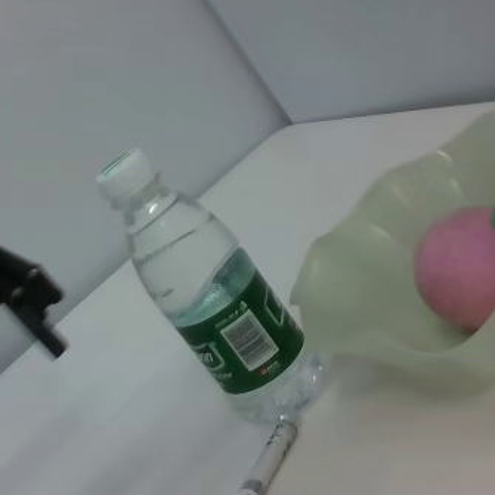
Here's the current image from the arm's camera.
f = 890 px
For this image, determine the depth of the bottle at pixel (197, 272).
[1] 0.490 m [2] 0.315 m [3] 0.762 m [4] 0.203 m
[1] 0.490 m
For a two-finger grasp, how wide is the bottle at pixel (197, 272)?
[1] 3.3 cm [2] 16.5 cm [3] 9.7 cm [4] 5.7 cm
[4] 5.7 cm
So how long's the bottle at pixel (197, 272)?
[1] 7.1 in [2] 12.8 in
[1] 7.1 in
